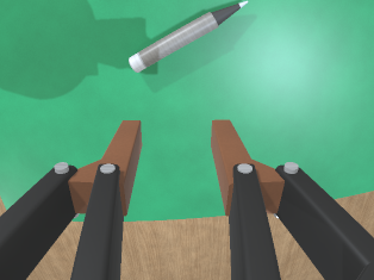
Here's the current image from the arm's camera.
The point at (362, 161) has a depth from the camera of 9.3 inches.
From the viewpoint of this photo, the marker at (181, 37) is 6.7 inches away.
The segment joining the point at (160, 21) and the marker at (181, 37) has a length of 0.8 inches.
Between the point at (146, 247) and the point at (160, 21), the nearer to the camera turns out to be the point at (160, 21).
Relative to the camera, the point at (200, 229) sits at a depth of 59.4 inches.
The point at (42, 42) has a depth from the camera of 7.0 inches.
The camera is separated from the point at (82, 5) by 6.6 inches.
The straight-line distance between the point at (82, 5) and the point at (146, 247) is 61.5 inches.
